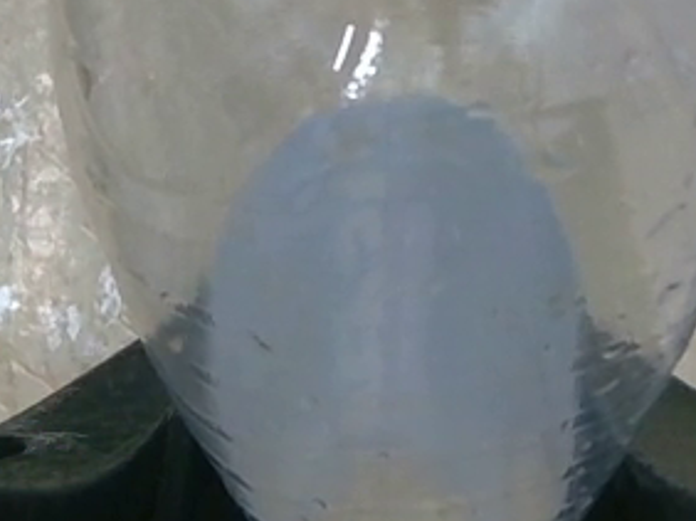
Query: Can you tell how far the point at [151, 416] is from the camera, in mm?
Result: It's roughly 87 millimeters from the lens.
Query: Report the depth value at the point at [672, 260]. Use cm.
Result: Roughly 24.1 centimeters from the viewpoint.
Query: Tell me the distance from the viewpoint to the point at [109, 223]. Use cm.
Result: About 23.5 centimeters from the camera.
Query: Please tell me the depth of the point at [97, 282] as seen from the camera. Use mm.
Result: It's roughly 239 millimeters from the lens.
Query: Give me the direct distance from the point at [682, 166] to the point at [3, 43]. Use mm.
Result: Somewhere around 168 millimeters.
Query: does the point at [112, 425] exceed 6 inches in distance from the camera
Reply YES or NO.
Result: NO
